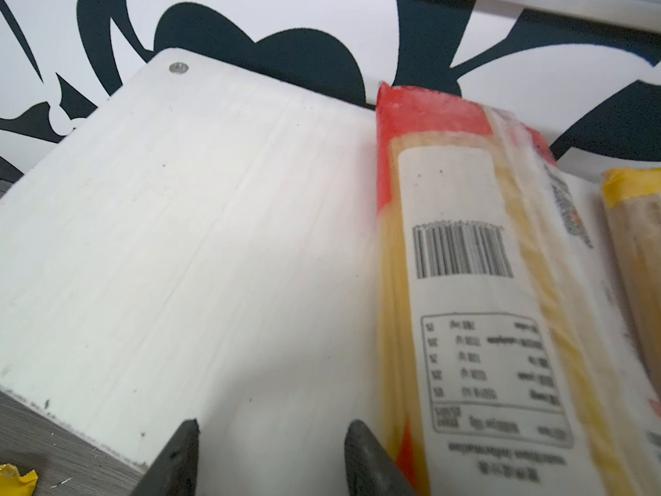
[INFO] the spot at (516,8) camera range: 233 mm
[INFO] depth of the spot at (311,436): 101 mm
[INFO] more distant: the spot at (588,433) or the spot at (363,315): the spot at (363,315)
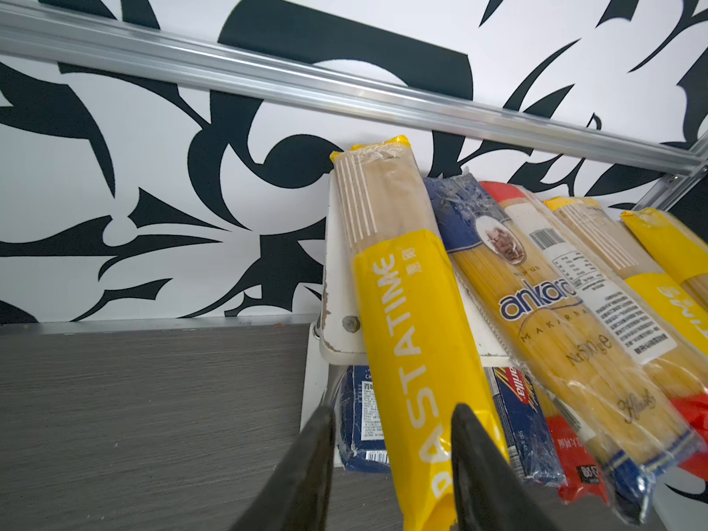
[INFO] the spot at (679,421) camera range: 159 mm
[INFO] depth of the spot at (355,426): 370 mm
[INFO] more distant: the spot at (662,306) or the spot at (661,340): the spot at (662,306)
